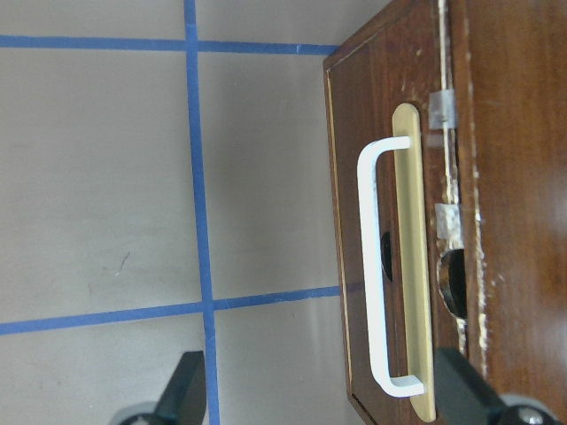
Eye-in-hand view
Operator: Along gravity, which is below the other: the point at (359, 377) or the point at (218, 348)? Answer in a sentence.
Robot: The one that's lower is the point at (218, 348).
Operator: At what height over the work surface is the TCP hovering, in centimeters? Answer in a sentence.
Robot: The tool tip's height over the work surface is 23.0 cm.
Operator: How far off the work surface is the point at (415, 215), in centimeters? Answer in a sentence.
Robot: The point at (415, 215) is 16.6 cm above the work surface.
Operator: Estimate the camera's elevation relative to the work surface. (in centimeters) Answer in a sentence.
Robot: The camera is 37.7 cm above the work surface.
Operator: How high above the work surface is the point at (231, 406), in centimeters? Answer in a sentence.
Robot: The point at (231, 406) is 0.0 cm above the work surface.
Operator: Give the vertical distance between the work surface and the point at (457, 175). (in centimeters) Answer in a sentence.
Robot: The point at (457, 175) is 20.0 cm above the work surface.
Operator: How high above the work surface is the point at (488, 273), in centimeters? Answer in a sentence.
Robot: The point at (488, 273) is 21.4 cm above the work surface.
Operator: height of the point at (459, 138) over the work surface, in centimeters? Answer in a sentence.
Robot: The point at (459, 138) is 20.5 cm above the work surface.
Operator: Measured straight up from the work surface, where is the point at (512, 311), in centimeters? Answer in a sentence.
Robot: The point at (512, 311) is 21.3 cm above the work surface.
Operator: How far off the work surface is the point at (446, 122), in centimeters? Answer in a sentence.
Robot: Relative to the work surface, the height of the point at (446, 122) is 19.4 cm.
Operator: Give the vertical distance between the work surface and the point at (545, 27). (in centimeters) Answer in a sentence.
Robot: The point at (545, 27) is 21.4 cm above the work surface.
